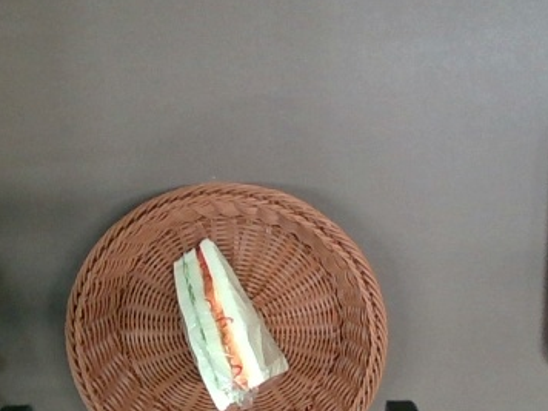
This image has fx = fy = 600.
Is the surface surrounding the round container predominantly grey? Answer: Yes, the surrounding surface is predominantly grey.
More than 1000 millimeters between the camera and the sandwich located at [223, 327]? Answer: no
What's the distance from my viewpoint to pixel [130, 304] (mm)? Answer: 586 millimeters
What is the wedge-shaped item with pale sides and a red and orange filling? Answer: A wrapped sandwich
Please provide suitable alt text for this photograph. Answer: A wrapped sandwich lies in a round, reddish-brown wicker basket on a plain grey surface.
